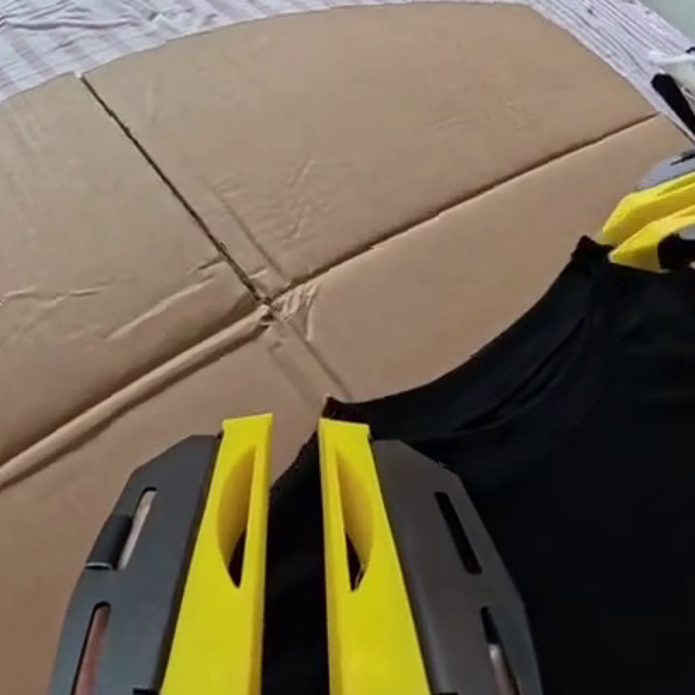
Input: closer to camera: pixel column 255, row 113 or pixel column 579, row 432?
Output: pixel column 579, row 432
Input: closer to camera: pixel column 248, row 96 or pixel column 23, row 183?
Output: pixel column 23, row 183
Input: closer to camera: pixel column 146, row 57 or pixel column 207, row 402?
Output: pixel column 207, row 402
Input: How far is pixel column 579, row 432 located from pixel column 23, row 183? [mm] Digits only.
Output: 445
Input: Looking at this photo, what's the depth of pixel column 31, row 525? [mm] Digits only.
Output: 212
